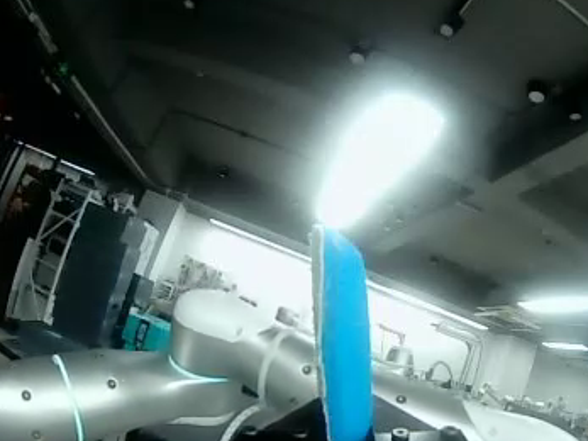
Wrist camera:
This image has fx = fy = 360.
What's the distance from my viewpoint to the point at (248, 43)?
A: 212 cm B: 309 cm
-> A
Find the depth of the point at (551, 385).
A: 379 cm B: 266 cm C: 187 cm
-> A
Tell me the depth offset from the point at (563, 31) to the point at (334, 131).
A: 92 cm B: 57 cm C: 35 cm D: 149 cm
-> D
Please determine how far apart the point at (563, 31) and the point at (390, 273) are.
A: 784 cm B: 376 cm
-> B
